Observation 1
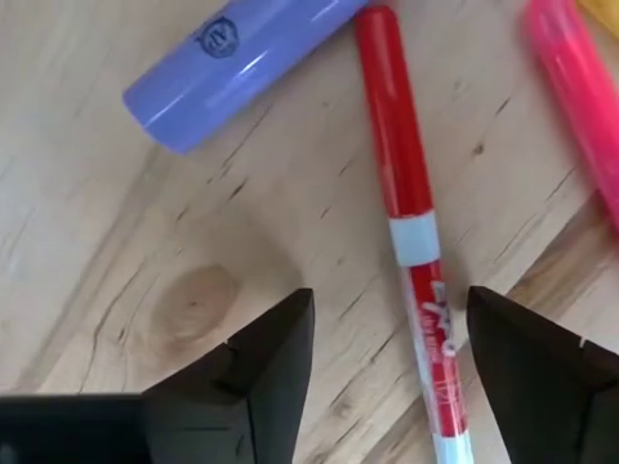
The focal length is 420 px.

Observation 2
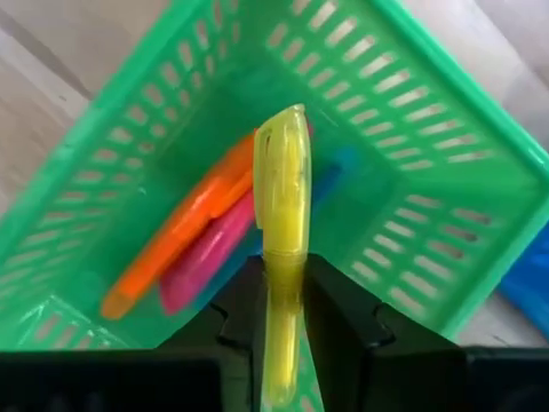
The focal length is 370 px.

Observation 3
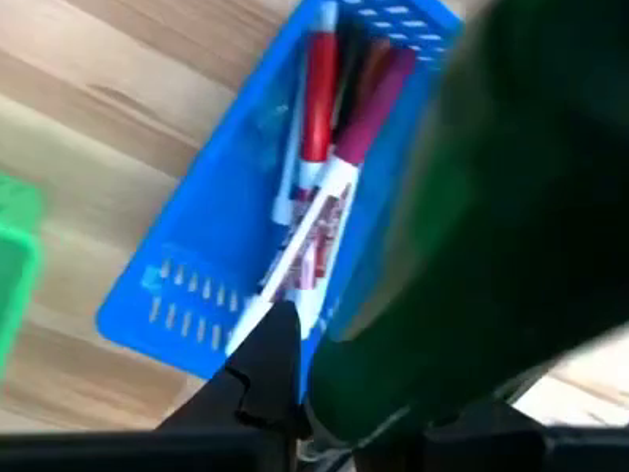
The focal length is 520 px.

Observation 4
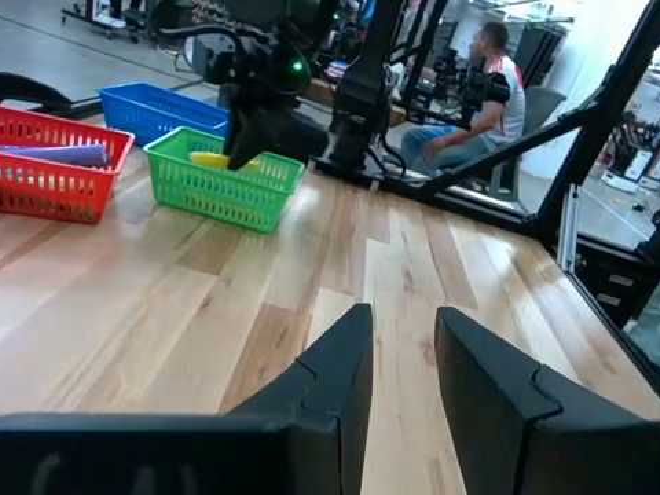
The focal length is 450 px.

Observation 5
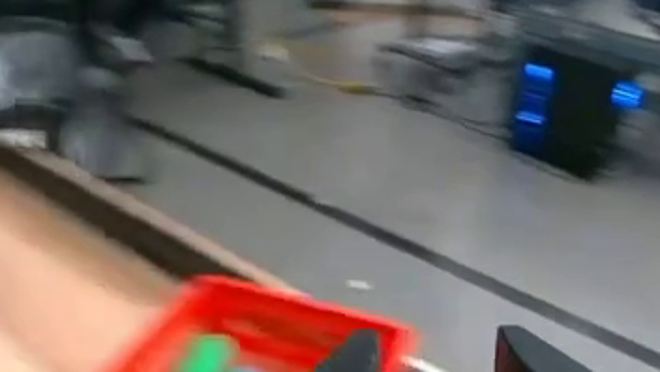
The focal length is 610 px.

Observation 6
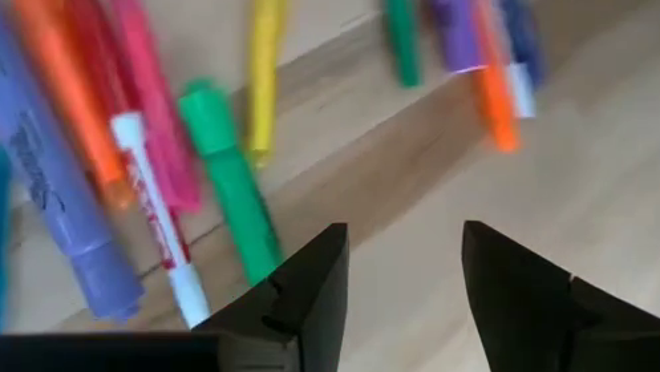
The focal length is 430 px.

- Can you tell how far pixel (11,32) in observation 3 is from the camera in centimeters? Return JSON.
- {"value_cm": 17.9}
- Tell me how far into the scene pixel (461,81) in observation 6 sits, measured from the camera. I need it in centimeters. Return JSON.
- {"value_cm": 21.1}
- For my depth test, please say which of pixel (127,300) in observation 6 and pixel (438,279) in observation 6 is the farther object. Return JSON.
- {"value": "pixel (438,279) in observation 6"}
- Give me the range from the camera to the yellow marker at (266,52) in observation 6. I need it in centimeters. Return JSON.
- {"value_cm": 17.7}
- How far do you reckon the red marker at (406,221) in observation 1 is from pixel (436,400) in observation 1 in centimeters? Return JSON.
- {"value_cm": 4.6}
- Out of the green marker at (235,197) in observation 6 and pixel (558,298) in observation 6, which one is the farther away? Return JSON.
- {"value": "green marker at (235,197) in observation 6"}
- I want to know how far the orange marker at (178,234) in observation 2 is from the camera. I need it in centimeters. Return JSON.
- {"value_cm": 12.9}
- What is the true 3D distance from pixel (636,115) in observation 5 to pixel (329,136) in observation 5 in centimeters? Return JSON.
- {"value_cm": 142.9}
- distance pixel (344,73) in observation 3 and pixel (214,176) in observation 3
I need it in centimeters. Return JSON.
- {"value_cm": 6.9}
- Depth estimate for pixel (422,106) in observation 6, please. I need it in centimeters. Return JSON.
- {"value_cm": 20.6}
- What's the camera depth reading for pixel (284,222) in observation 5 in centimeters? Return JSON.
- {"value_cm": 210.2}
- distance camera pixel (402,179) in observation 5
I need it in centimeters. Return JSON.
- {"value_cm": 245.4}
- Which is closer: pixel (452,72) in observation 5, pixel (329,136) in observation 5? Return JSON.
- {"value": "pixel (329,136) in observation 5"}
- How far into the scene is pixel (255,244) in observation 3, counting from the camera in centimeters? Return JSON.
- {"value_cm": 23.8}
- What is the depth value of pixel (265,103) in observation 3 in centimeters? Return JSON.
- {"value_cm": 20.7}
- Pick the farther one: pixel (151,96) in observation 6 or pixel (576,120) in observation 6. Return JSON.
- {"value": "pixel (576,120) in observation 6"}
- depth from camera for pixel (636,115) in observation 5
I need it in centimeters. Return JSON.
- {"value_cm": 275.2}
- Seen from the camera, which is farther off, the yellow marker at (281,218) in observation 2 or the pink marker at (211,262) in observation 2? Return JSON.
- {"value": "pink marker"}
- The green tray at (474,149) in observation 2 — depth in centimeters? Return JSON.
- {"value_cm": 11.9}
